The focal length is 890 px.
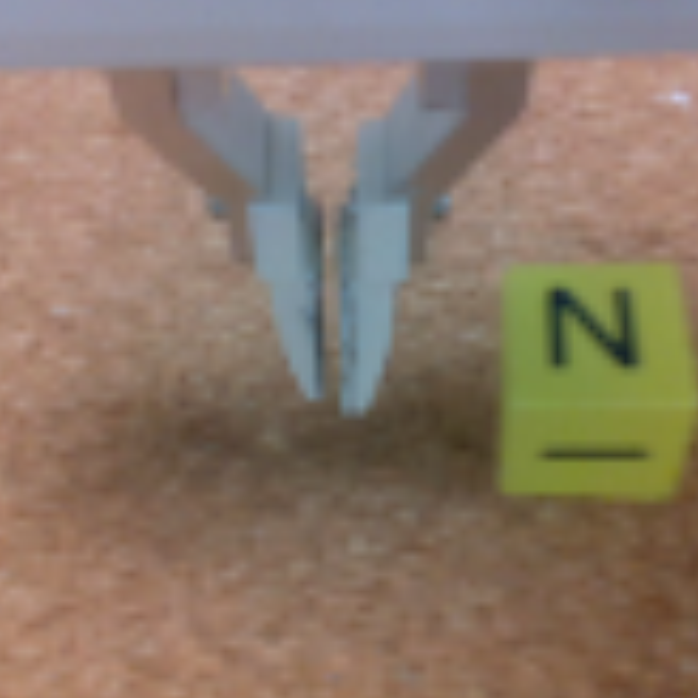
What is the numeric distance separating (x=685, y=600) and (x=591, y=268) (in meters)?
0.065

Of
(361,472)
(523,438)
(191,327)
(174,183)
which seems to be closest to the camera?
(523,438)

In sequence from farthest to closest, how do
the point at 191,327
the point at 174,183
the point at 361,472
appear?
1. the point at 174,183
2. the point at 191,327
3. the point at 361,472

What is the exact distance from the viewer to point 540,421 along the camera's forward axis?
16.3cm

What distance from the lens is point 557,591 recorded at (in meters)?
0.172

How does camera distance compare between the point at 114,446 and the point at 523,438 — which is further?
the point at 114,446

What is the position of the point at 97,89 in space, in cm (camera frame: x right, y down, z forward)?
(-7.8, -8.1, 28.1)

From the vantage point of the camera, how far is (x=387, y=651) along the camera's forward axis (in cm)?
16.8

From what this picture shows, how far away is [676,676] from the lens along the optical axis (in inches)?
6.29

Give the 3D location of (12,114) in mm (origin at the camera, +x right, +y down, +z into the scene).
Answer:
(-102, -72, 277)

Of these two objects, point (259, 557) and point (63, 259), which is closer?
point (259, 557)

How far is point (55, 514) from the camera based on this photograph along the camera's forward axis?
0.629 feet

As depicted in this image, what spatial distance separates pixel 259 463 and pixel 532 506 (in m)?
0.058

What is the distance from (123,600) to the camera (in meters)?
0.179

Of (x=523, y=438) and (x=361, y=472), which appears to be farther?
(x=361, y=472)

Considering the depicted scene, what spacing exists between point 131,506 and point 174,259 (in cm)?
7.1

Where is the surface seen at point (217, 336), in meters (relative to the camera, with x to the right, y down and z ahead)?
(-0.032, -0.003, 0.217)

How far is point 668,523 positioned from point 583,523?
16mm

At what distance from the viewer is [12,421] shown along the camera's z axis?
8.15 inches

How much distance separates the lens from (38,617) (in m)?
0.178

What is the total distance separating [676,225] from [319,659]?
13.6 centimetres

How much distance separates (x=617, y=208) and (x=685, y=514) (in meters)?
0.085

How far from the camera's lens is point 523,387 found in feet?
0.529
